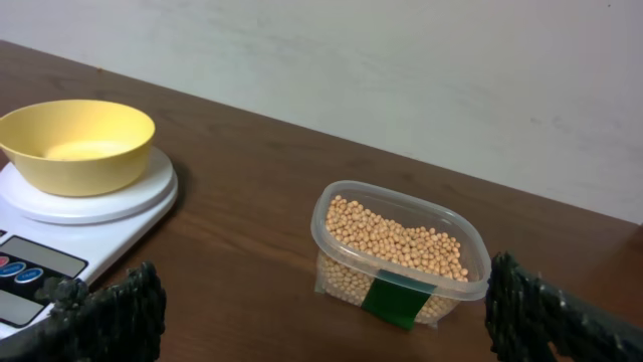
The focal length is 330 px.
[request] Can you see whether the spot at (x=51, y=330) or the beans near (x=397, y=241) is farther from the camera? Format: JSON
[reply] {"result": "beans near (x=397, y=241)"}
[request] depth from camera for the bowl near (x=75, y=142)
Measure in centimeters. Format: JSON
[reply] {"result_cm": 33}
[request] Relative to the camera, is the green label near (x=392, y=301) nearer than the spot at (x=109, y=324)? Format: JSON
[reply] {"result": false}
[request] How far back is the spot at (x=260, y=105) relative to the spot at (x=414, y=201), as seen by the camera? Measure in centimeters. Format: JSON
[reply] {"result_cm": 27}
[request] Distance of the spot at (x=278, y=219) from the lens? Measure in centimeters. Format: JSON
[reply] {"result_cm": 38}
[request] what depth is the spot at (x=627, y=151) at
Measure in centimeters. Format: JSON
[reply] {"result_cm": 54}
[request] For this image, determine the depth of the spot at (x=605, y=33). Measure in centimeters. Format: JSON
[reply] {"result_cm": 47}
